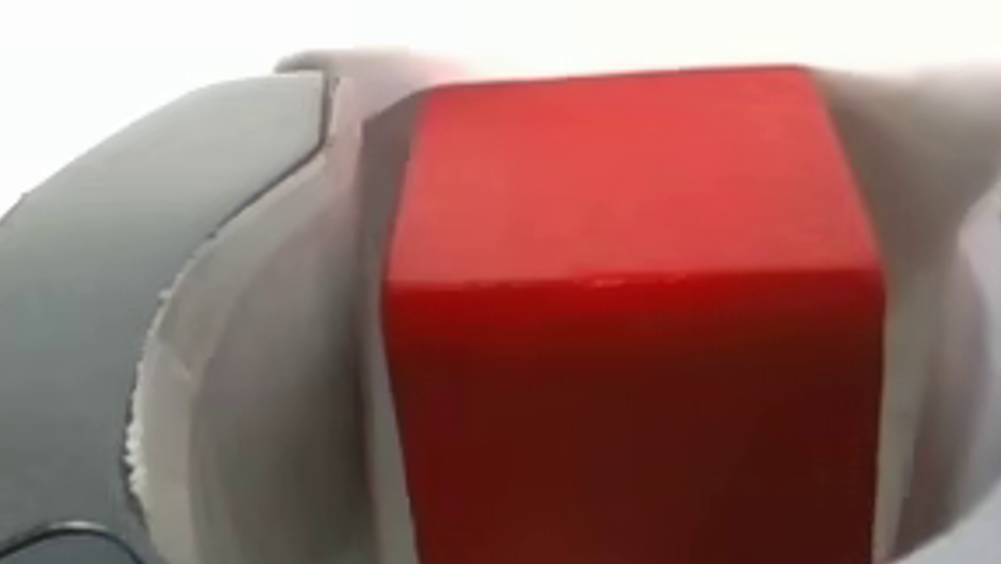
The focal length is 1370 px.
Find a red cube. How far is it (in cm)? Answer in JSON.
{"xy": [628, 260], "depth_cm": 10.9}
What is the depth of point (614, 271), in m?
0.109
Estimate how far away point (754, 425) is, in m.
0.110
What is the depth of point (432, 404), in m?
0.114
